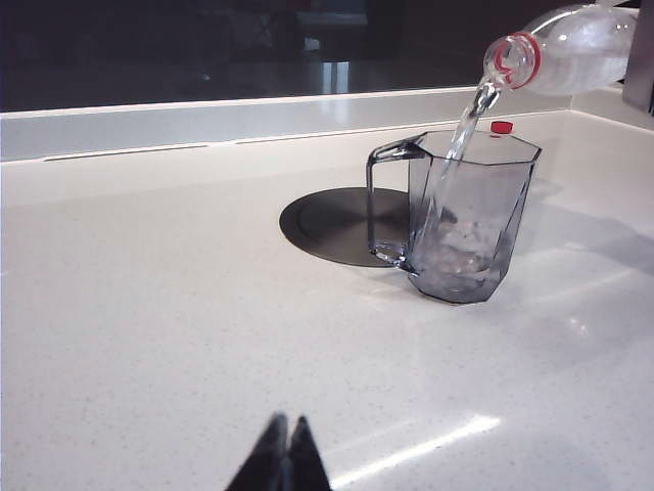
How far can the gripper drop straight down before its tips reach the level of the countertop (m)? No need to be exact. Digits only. 0.11
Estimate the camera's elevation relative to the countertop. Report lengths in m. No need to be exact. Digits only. 0.19
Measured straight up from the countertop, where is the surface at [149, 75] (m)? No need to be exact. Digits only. 0.09
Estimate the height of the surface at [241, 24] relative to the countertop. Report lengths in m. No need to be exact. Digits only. 0.15
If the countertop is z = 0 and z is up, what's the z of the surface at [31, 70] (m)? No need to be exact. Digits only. 0.10
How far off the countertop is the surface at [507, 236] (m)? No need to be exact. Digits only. 0.05
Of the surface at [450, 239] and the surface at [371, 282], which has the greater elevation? surface at [450, 239]
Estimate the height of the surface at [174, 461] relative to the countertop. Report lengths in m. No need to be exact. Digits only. 0.00
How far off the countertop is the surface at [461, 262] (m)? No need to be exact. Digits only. 0.03
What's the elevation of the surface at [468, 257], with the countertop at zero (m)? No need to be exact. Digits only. 0.04
